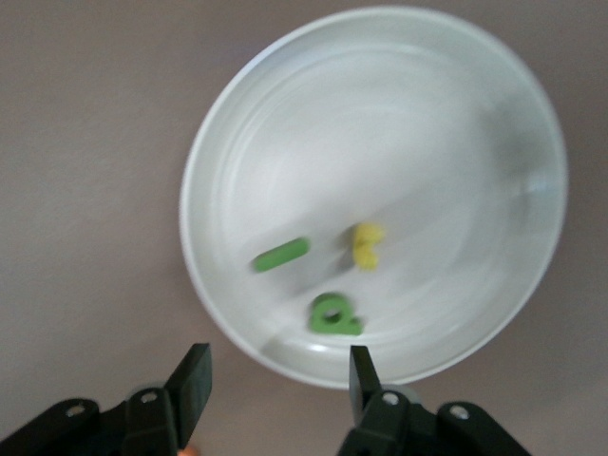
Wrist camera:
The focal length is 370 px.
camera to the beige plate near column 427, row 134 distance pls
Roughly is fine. About 20 centimetres.
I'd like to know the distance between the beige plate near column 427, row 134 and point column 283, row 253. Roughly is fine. About 10 centimetres.
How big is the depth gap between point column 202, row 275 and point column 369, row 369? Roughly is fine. About 5 centimetres.
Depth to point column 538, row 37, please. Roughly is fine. About 19 centimetres.
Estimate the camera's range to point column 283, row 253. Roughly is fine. About 20 centimetres.
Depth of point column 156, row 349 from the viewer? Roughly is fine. About 23 centimetres.
